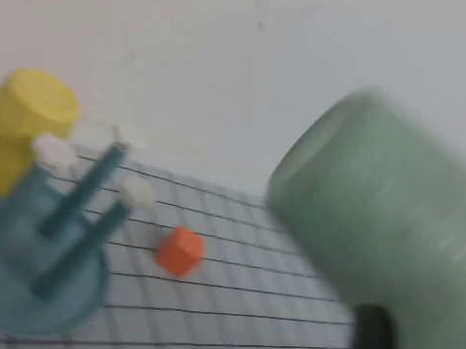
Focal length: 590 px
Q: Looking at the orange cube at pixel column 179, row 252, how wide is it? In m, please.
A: About 0.046 m.
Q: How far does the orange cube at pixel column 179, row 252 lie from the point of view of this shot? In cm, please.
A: About 66.6 cm.
